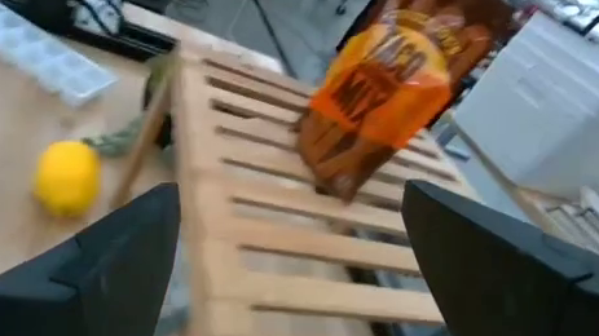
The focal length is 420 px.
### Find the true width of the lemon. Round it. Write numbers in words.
five centimetres

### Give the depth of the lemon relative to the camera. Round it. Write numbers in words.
thirty-two centimetres

